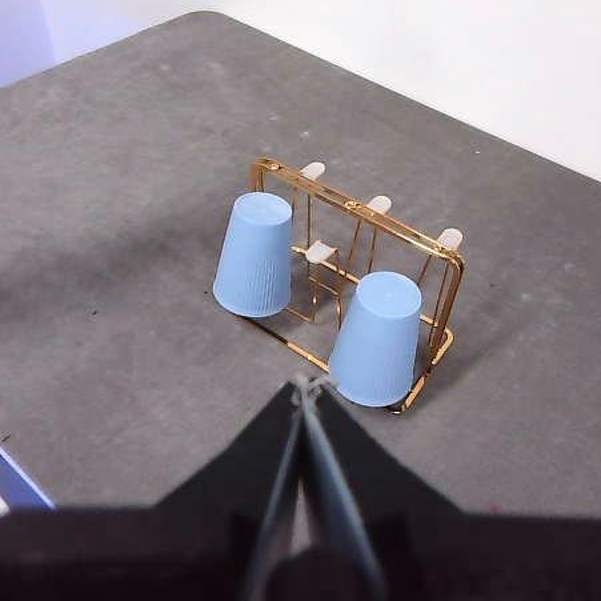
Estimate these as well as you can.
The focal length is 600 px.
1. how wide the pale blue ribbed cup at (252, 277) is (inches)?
That'd be about 2.5 inches.
